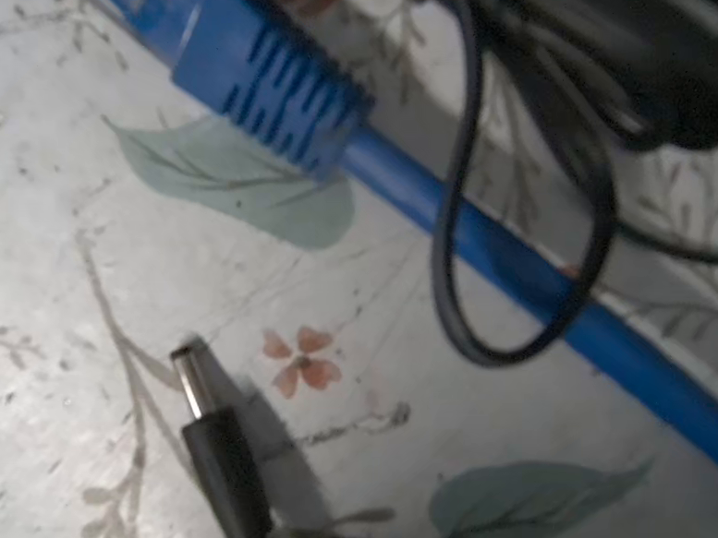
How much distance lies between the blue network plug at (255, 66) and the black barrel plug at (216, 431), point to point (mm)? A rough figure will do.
46
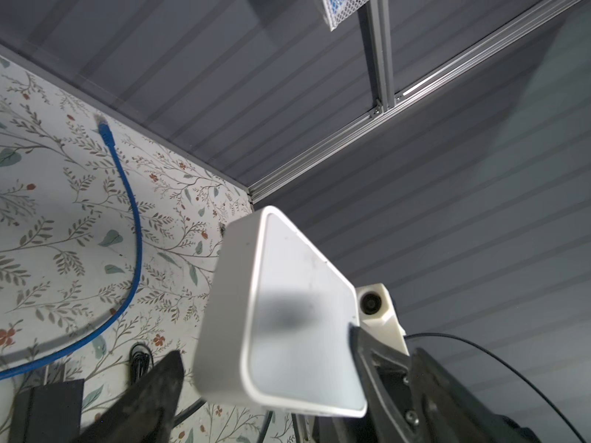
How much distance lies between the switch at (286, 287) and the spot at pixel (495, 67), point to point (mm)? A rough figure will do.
788
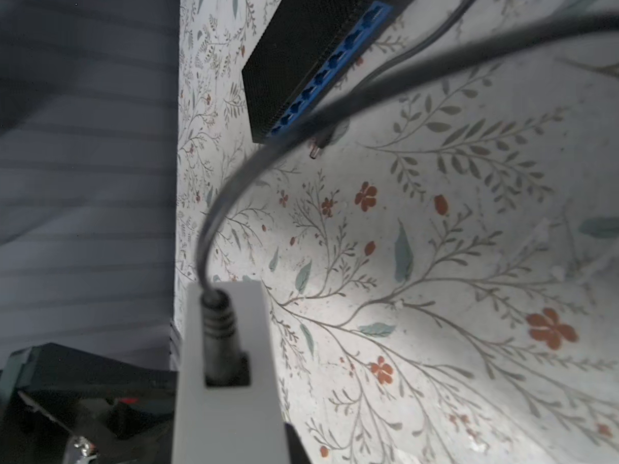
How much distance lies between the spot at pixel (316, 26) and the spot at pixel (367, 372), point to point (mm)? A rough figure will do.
197
